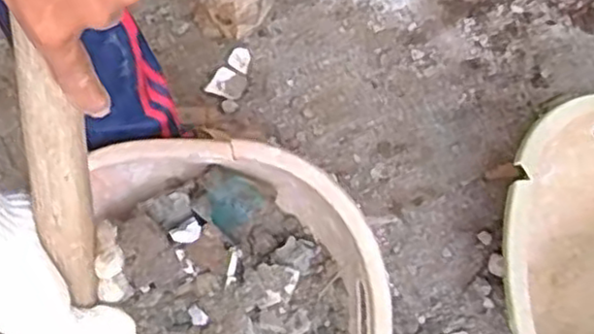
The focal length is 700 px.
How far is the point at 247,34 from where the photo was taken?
41.00 inches

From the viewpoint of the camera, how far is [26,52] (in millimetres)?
399

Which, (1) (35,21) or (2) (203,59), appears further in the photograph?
(2) (203,59)

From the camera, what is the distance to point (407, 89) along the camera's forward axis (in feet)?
3.234

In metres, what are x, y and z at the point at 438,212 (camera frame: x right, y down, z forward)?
(0.187, 0.060, 0.912)

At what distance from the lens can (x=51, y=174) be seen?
444 millimetres

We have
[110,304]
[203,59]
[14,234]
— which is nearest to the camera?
[14,234]

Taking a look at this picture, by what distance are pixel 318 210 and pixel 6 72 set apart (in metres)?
0.532

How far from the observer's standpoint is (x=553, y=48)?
100.0cm

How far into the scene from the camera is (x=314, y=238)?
854mm

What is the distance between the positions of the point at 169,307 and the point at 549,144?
0.485m

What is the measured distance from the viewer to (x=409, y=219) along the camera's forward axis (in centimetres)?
91.4

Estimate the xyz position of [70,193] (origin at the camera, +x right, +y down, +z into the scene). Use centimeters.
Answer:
(-14.0, 1.7, 45.4)

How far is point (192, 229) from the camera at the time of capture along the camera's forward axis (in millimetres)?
805

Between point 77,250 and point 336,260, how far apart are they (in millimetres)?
405

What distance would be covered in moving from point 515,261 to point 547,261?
0.594 ft

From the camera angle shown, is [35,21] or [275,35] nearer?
[35,21]

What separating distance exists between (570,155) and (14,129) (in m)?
0.755

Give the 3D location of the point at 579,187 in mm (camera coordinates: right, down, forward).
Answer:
(372, 27, 892)

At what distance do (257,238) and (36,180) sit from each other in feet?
1.440

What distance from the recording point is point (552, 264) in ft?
2.845

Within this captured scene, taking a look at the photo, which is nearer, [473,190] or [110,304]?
[110,304]

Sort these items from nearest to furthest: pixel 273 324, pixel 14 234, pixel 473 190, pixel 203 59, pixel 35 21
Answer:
1. pixel 35 21
2. pixel 14 234
3. pixel 273 324
4. pixel 473 190
5. pixel 203 59
